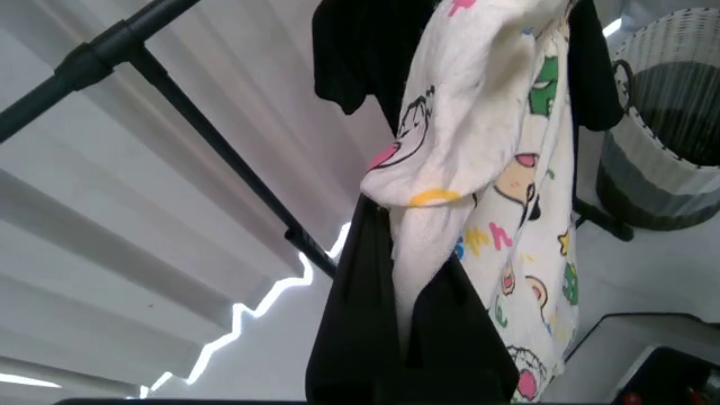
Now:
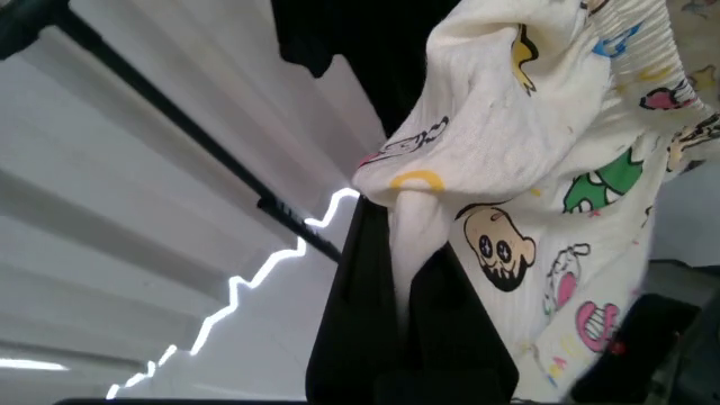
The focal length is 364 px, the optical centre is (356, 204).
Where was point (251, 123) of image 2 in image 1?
[272, 152]
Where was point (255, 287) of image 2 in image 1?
[260, 315]
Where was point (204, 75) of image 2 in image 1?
[233, 104]
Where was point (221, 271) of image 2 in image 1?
[226, 297]
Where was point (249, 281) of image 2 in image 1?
[253, 309]
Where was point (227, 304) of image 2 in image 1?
[230, 331]
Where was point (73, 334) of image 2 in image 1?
[71, 353]
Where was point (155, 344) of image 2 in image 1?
[151, 369]
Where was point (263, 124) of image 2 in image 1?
[284, 153]
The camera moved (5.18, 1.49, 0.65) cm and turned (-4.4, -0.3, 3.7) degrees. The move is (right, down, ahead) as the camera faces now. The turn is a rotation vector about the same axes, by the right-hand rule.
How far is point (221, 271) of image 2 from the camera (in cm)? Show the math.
Match in image 1: (226, 297)
Lens distortion: small
Corrected for the turn = (226, 297) rotated by (4.4, 0.3, -3.7) degrees = (236, 276)
Disparity in x = 236 - 221 = 15 px
Pixels from centre = 236 - 356 = -120 px
Depth = (focal length · move right - pixels from centre · move ahead) / disparity = (364 · 5.18 - (-120) · 0.65) / 15 = (1885.52 - (-78)) / 15 = 1963.52 / 15 = 130.9 cm
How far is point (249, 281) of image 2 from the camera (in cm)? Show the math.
Match in image 1: (253, 309)
Lens distortion: small
Corrected for the turn = (253, 309) rotated by (4.4, 0.3, -3.7) degrees = (263, 285)
Disparity in x = 263 - 249 = 14 px
Pixels from centre = 263 - 356 = -93 px
Depth = (focal length · move right - pixels from centre · move ahead) / disparity = (364 · 5.18 - (-93) · 0.65) / 14 = (1885.52 - (-60.45)) / 14 = 1945.97 / 14 = 139.0 cm
